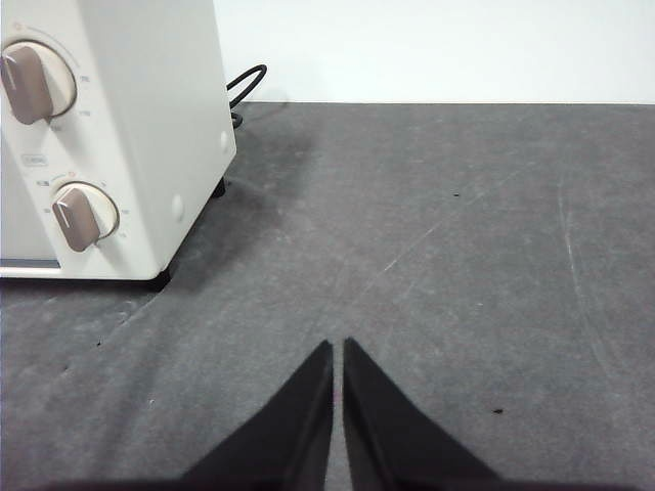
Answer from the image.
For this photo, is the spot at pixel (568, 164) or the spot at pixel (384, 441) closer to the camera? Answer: spot at pixel (384, 441)
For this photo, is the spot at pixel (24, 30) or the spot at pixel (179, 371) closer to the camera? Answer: spot at pixel (24, 30)
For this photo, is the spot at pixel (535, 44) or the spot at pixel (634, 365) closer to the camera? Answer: spot at pixel (634, 365)
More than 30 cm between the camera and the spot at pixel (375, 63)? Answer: yes
